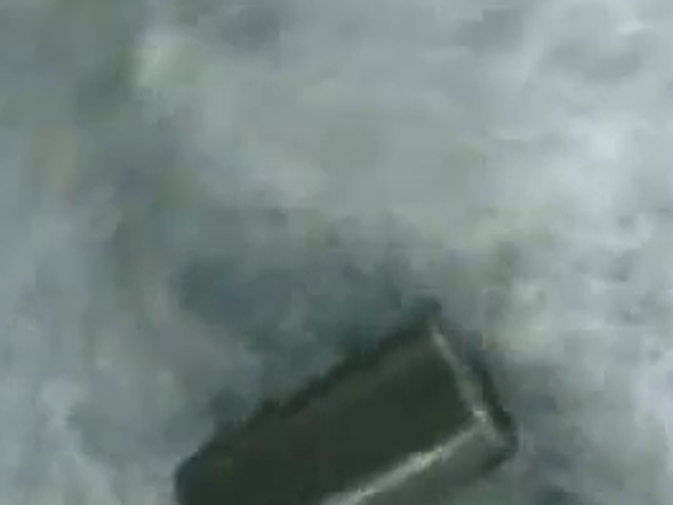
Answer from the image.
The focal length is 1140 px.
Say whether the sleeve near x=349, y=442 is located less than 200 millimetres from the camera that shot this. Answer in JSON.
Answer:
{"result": true}
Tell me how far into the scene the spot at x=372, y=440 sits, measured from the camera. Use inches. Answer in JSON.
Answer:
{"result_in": 4.8}
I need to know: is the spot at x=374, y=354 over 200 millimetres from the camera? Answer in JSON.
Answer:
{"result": false}
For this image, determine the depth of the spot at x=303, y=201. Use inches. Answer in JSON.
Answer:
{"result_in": 5.3}
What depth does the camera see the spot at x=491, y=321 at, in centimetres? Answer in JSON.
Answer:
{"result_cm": 13.2}
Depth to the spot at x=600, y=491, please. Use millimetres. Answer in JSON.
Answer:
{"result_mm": 129}
